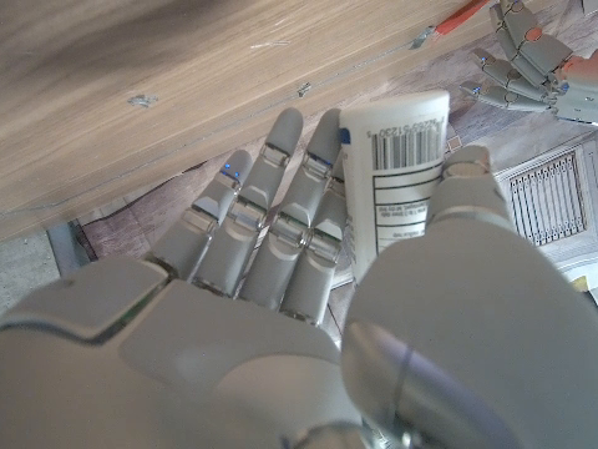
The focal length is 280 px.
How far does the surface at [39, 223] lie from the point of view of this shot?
48.8 centimetres.
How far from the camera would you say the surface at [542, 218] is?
72.5 centimetres.
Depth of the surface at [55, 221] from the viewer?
54.7 centimetres.
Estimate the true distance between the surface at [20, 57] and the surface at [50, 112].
6.0 centimetres.
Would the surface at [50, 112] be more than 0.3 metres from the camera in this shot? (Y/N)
N.
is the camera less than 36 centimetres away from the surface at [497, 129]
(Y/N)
N.
